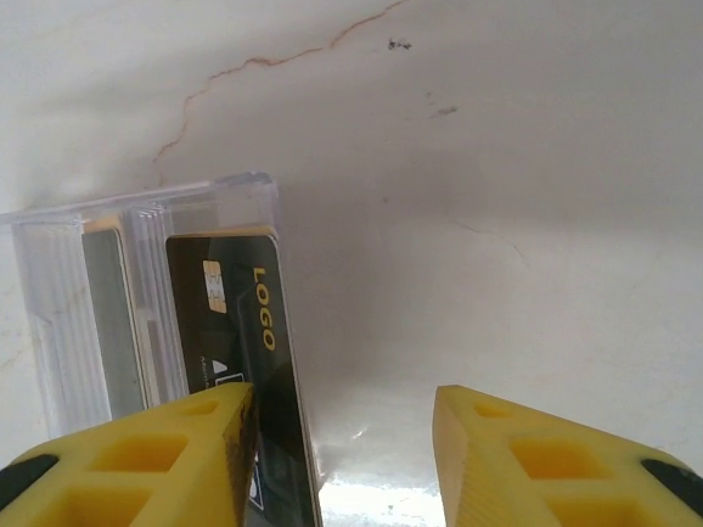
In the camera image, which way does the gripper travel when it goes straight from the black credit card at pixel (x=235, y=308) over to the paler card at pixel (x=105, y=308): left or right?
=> Left.
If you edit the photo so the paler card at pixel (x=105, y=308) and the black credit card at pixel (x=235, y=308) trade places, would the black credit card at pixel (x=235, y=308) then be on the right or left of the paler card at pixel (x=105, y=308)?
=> Left.
